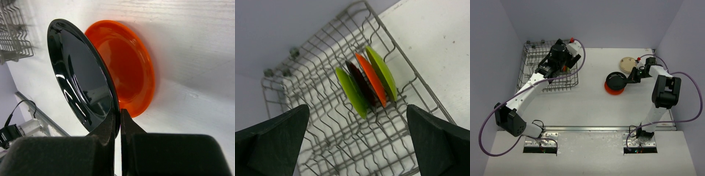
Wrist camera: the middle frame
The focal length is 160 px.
| fingertip plane to the lime green plate at <352, 92> | 12.9 cm |
| the lime green plate at <352, 92> L/R | Left |
